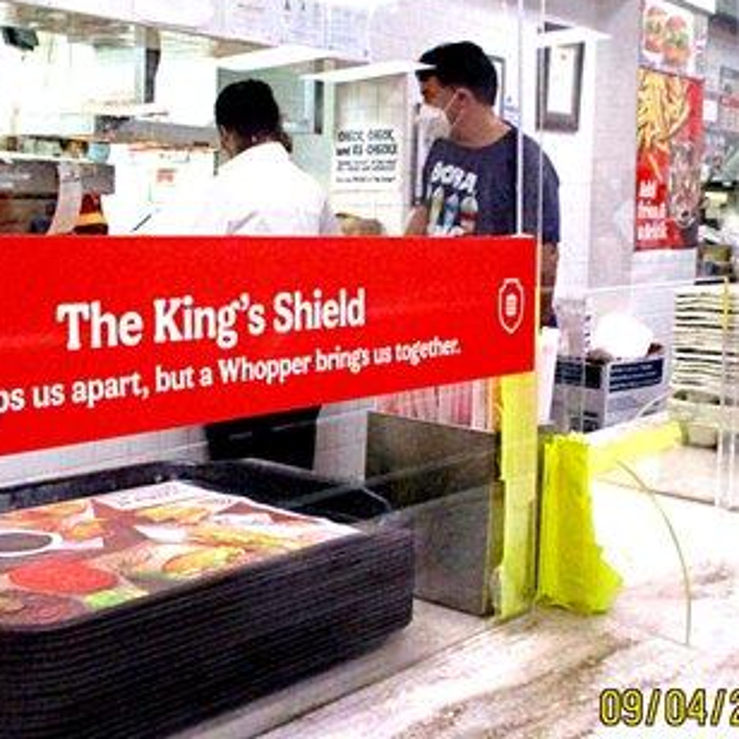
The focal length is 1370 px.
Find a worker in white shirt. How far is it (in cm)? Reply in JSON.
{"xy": [255, 209], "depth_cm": 401.8}
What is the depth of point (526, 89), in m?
4.684
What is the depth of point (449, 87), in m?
4.797
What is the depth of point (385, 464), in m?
4.242
